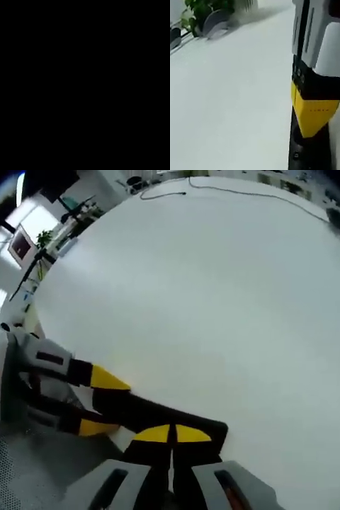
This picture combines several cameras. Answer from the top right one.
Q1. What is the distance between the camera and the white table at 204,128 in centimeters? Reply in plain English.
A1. Roughly 20.4 cm.

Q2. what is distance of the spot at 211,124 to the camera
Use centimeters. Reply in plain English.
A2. It's roughly 20.6 cm from the lens.

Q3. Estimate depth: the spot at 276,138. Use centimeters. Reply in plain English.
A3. The depth is 15.9 cm.

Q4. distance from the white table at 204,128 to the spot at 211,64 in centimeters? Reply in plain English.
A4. approx 18.3 cm

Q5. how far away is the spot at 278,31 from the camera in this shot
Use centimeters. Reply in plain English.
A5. I'd say 40.8 cm.

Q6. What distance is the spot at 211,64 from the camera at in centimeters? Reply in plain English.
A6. Depth: 35.4 cm.

